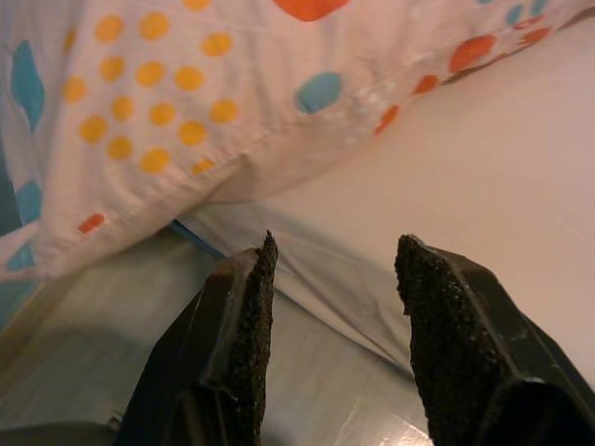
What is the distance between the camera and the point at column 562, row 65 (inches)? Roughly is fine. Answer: 12 inches
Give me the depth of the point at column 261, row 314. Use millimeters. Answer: 82 millimeters
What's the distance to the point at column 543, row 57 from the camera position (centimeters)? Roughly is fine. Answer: 32 centimeters
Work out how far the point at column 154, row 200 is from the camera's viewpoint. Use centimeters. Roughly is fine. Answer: 25 centimeters
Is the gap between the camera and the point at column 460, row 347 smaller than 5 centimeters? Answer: no
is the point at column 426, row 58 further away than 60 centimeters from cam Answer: no
